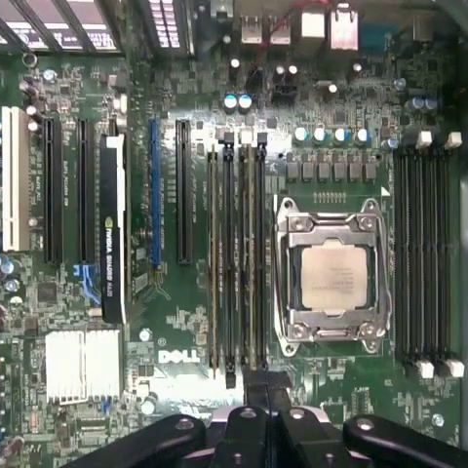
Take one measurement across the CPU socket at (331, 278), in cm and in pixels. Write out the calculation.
True span: about 8.3 cm
Opposite edges: (331, 213), (331, 340)
Span in pixels = 340 - 213 = 127 px
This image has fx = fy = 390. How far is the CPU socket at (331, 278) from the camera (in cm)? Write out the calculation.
Depth = focal length * true span / span in pixels = 390 * 8.3 / 127 = 25.5 cm
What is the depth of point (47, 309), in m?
0.243
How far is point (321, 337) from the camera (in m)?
0.251
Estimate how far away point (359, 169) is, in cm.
25.1
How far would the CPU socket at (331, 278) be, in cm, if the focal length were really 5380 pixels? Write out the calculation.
Depth = focal length * true span / span in pixels = 5380 * 8.3 / 127 = 351.6 cm
